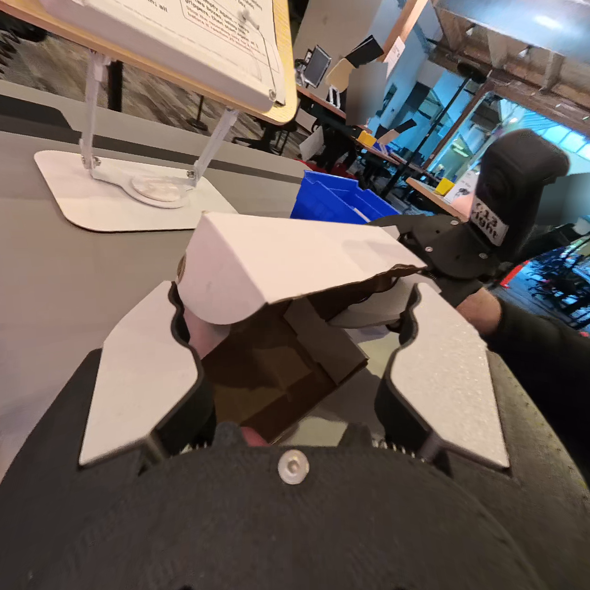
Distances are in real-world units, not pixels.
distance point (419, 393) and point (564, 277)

approximately 6686mm

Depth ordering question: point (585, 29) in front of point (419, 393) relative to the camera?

no

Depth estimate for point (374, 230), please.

approximately 182mm

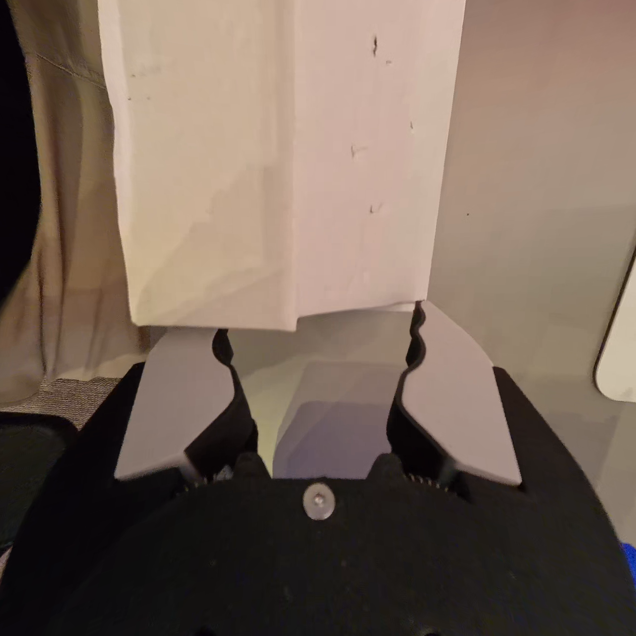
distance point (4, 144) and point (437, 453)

approximately 252mm

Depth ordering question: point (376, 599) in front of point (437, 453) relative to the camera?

yes

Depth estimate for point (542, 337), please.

approximately 225mm

